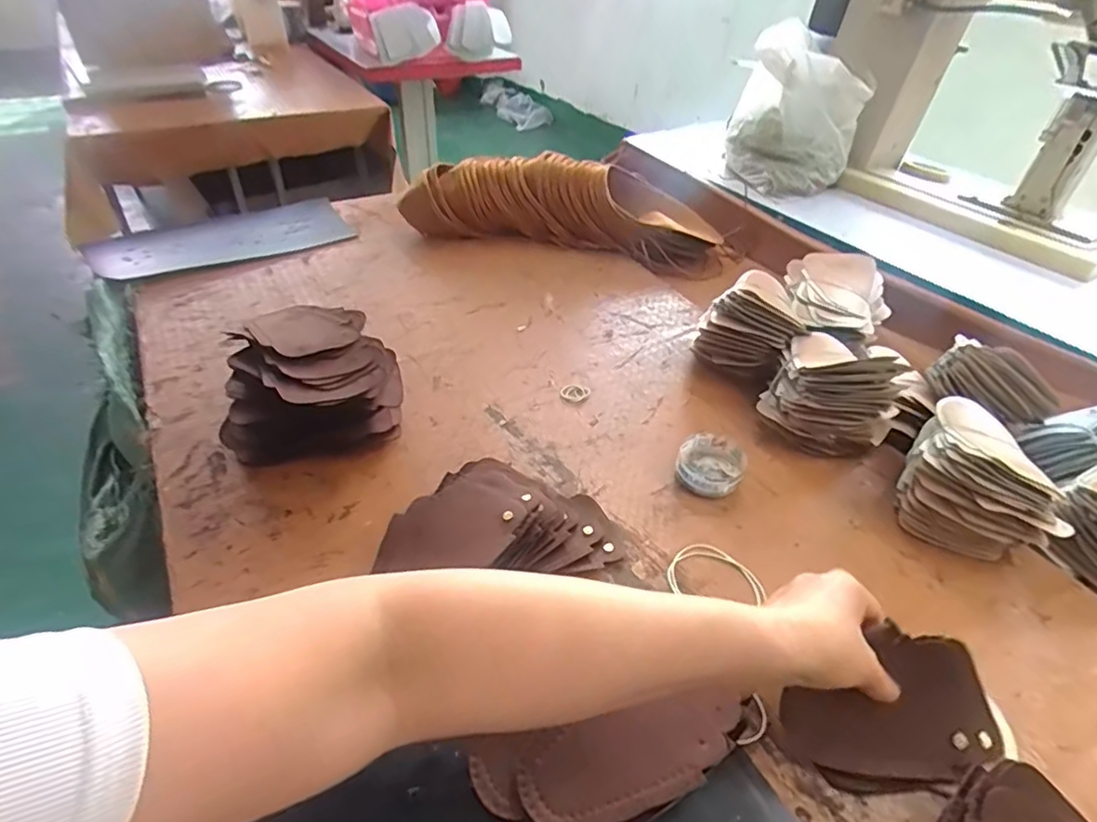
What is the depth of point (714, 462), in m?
0.59
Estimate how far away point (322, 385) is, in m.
0.54
